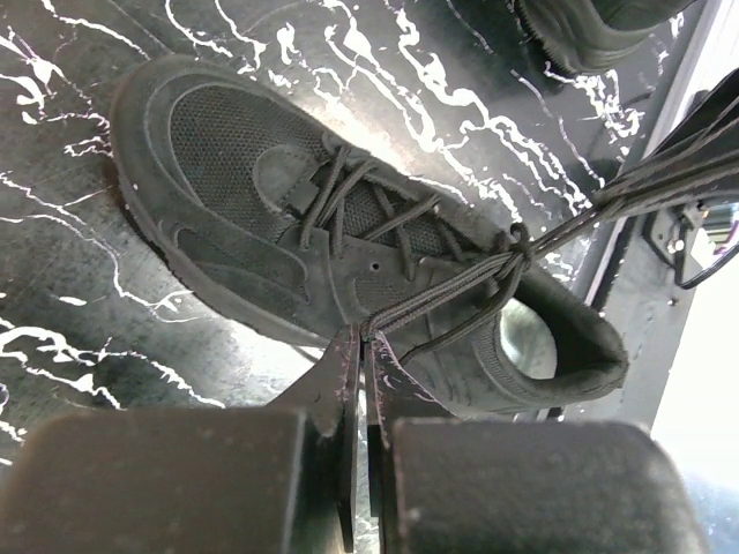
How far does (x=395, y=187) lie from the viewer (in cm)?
19.0

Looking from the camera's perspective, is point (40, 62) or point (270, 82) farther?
point (270, 82)

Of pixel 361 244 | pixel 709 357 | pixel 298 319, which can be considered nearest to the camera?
pixel 361 244

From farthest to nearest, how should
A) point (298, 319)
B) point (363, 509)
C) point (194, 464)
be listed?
point (298, 319) → point (363, 509) → point (194, 464)

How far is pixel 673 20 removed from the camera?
0.46m

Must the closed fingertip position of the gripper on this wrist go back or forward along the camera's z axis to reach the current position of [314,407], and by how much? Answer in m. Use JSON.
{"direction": "back", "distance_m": 0.067}

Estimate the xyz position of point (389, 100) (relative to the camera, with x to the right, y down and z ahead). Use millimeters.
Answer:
(12, -119, 296)

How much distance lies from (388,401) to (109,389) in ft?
0.61

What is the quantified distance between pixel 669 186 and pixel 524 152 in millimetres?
193

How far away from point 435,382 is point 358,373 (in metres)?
0.13

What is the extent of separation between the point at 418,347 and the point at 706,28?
0.55 metres

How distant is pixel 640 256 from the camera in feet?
1.38

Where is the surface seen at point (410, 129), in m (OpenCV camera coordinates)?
(0.027, -0.102, 0.304)

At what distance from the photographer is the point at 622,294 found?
1.335ft

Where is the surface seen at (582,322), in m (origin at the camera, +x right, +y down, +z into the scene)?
(0.108, 0.021, 0.230)

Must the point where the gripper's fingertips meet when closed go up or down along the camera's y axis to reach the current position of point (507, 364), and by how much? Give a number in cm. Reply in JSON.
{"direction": "down", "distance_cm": 2.0}

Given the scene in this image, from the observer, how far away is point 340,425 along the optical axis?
70 millimetres

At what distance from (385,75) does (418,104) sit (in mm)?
30

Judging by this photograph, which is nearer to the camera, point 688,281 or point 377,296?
point 377,296

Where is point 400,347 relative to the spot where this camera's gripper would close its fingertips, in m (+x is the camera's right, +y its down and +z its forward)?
(0.015, 0.012, 0.062)

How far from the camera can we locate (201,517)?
30 millimetres

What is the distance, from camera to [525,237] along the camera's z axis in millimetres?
177

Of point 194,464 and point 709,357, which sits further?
point 709,357

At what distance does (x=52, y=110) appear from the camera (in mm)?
208

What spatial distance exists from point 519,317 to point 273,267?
0.506 feet

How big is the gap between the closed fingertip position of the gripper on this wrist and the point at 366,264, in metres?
0.05

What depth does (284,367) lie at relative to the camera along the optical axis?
0.26m
